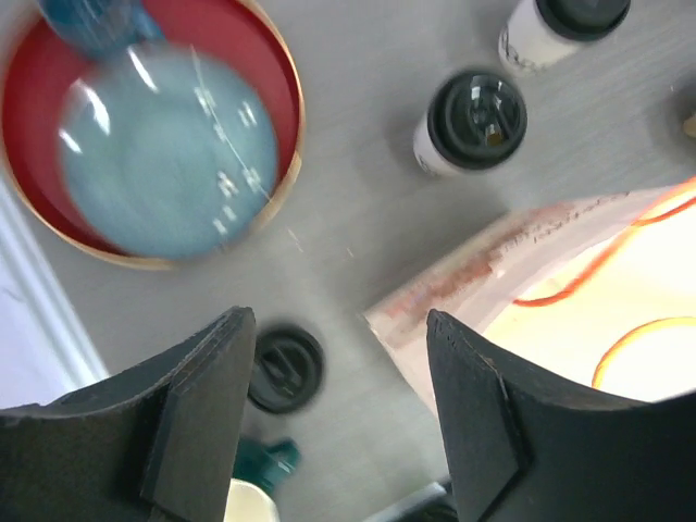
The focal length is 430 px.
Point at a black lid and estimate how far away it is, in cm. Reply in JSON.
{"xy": [288, 359], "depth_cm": 43.0}
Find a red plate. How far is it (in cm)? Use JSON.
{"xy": [231, 29], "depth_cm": 44.9}
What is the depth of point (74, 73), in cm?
43.1
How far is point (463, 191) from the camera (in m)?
0.484
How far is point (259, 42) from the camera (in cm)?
45.1
